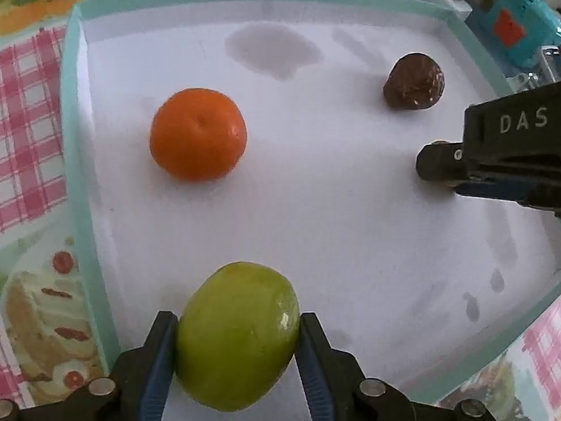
> Which side of the green pear-like fruit located at [237, 332] is the inner side, facing the dark brown fruit located at [414, 86], in the image, left or right?
Right
> Is it wrong to say the green pear-like fruit located at [237, 332] isn't to the left of the dark brown fruit located at [414, 86]?
Yes
> With scissors working up from the picture's bottom, which of the dark brown fruit located at [414, 86] or the green pear-like fruit located at [237, 332] do they reach first?
The green pear-like fruit
